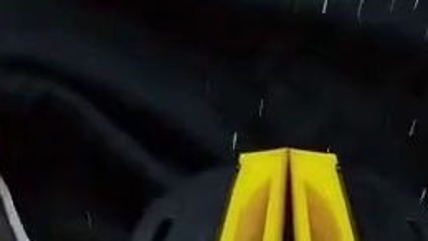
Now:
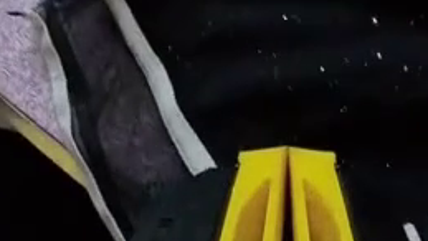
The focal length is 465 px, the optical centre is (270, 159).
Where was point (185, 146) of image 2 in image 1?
out of view
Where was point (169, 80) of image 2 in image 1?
out of view
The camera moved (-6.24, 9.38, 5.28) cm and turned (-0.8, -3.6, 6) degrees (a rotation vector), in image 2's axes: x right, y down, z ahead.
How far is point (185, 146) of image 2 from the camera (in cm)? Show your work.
Match in image 1: out of view, so can't triangulate
Estimated depth ≈ 17.0 cm
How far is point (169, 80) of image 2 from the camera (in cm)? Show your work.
Match in image 1: out of view, so can't triangulate
Estimated depth ≈ 17.6 cm
